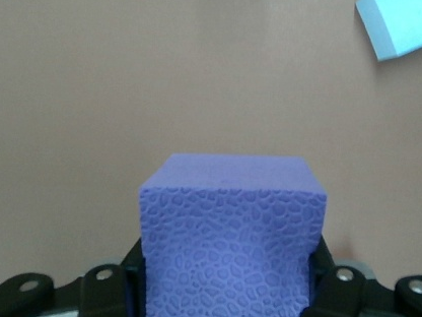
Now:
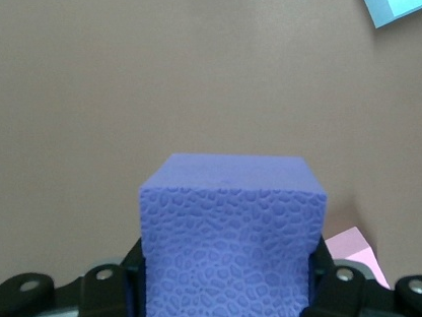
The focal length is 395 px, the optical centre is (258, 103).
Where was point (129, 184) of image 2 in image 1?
[110, 221]
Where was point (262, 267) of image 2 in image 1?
moved
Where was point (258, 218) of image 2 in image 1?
moved
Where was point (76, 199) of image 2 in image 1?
[54, 236]
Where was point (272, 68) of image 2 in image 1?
[263, 102]
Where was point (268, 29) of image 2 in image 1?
[259, 60]
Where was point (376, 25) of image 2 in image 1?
[379, 58]
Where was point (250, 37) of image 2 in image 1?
[239, 67]
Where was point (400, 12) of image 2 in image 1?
[404, 49]
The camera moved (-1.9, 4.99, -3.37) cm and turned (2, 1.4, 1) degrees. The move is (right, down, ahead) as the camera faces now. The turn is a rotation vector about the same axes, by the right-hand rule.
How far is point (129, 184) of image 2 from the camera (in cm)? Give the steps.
Match in image 1: (110, 221)
Lens distortion: small
Corrected for the turn = (110, 221) rotated by (-2, -1.4, -1) degrees = (99, 240)
Shift in y = 240 - 184 = 56 px
Pixels from centre = 240 - 103 = 137 px
Depth = (focal length × move down - pixels from centre × move ahead) / shift = (395 × 4.99 - 137 × (-3.37)) / 56 = (1971.05 - (-461.69)) / 56 = 2432.74 / 56 = 43.4 cm
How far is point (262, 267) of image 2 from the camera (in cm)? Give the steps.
Match in image 1: it moved, so can't triangulate
Depth by eye ≈ 12.8 cm
